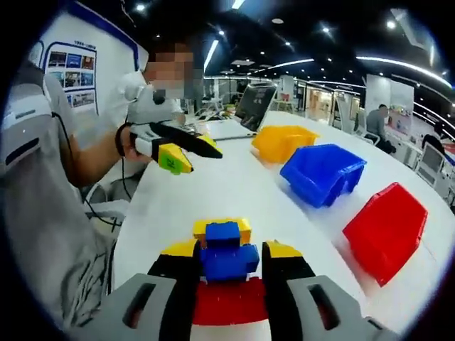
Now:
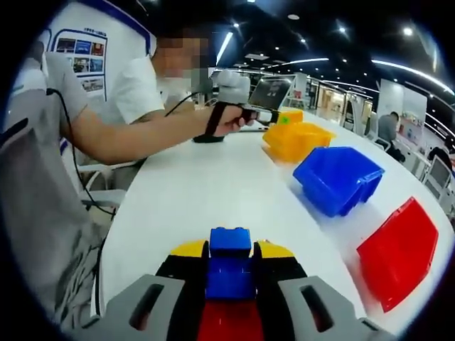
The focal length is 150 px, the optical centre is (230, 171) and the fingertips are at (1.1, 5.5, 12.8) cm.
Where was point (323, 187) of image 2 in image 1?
[308, 182]
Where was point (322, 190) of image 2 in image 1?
[307, 185]
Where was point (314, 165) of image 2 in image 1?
[299, 164]
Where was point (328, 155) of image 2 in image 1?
[310, 153]
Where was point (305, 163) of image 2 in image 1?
[290, 163]
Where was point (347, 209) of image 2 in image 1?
[332, 200]
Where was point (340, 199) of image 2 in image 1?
[325, 191]
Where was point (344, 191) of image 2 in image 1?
[327, 184]
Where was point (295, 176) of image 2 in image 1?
[282, 175]
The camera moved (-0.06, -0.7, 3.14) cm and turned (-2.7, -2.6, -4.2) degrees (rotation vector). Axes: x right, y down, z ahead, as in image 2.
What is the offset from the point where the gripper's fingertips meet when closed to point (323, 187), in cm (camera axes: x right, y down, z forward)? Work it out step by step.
Match in image 1: (308, 182)
Lens distortion: too large to triangulate
Depth by eye ≈ 19.8 cm
Right of the camera ≈ 14.2 cm
Down from the camera ≈ 2.5 cm
Offset = (right, down, depth) - fingertips = (14.2, 2.5, 19.8) - (1.1, 5.5, 12.8) = (13.1, -3.0, 7.0) cm
If I closed now, would that point be between the fingertips? no
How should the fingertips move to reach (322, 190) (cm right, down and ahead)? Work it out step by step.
Match in image 1: (307, 185)
Lens distortion: too large to triangulate
Depth by eye ≈ 19.8 cm
Right of the camera ≈ 14.0 cm
Down from the camera ≈ 3.0 cm
Offset = (right, down, depth) - fingertips = (14.0, 3.0, 19.8) - (1.1, 5.5, 12.8) = (12.9, -2.5, 7.0) cm
If I closed now, would that point be between the fingertips? no
